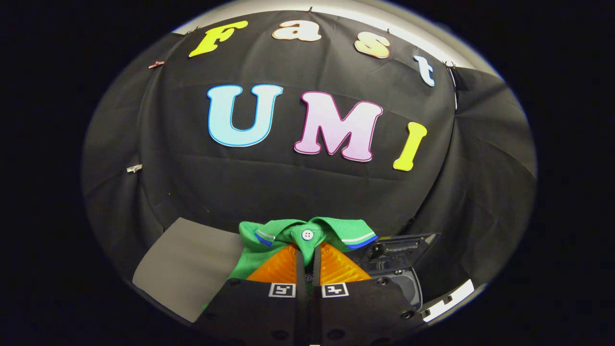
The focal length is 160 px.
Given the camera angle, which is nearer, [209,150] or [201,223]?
[209,150]

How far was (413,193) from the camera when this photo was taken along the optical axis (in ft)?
2.649

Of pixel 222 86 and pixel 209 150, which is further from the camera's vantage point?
pixel 209 150

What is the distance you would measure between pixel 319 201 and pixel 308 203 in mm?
52

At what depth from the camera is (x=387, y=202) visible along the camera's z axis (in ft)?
2.649

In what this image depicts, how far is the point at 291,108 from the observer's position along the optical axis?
0.566 m

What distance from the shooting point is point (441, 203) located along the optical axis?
0.736 metres

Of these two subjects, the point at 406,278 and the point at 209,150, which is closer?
the point at 406,278

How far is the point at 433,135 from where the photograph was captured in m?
0.662

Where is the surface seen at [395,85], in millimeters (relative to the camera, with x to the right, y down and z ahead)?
(409, -519, 541)

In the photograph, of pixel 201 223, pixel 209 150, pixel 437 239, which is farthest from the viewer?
pixel 201 223

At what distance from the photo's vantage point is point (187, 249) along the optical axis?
0.375 m

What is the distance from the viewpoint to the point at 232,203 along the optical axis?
706mm

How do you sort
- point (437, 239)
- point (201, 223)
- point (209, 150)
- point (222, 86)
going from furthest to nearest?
point (201, 223)
point (209, 150)
point (222, 86)
point (437, 239)

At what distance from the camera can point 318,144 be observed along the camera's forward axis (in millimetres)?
641

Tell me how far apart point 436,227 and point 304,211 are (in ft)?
2.883

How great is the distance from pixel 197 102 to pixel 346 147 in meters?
0.715

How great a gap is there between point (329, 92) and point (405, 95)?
0.403m

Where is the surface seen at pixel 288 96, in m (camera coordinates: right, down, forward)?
(-0.087, -0.378, 0.542)

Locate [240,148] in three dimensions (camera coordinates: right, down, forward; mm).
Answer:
(-293, -152, 605)

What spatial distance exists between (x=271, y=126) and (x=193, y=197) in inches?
23.15

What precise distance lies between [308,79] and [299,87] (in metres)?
0.058

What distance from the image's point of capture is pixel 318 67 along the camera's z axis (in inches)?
19.34
